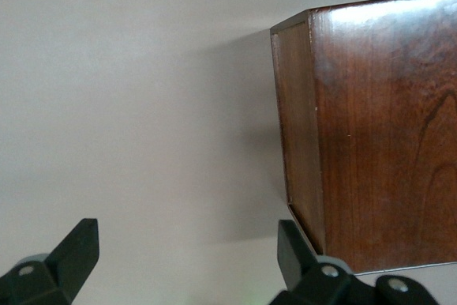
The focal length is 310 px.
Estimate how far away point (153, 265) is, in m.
0.639
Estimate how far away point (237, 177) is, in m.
0.602
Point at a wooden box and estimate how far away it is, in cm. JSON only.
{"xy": [366, 69], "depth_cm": 35.3}
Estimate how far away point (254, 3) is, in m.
0.541
